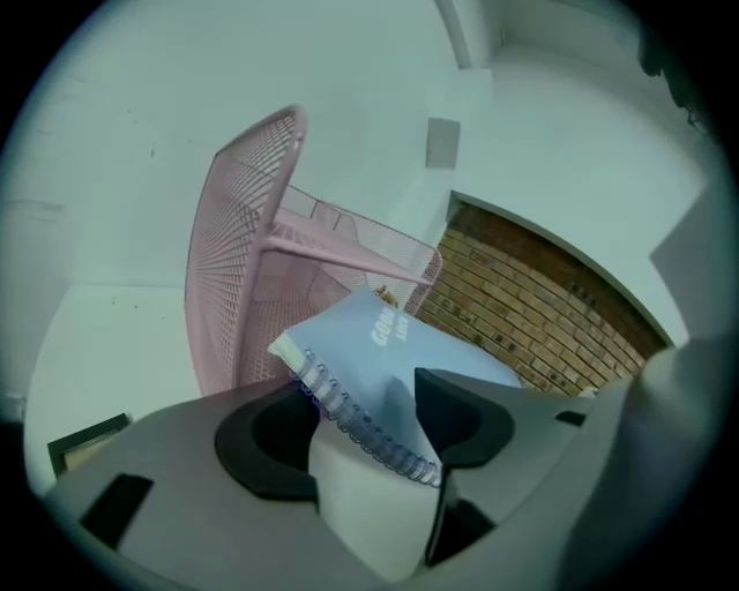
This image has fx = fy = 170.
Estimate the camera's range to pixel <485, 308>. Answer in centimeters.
73.8
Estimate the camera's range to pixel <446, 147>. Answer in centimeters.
58.1
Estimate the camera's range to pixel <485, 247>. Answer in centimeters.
74.1
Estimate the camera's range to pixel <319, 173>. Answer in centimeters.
38.5
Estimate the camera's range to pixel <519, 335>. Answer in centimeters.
65.2
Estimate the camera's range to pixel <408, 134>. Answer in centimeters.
51.5
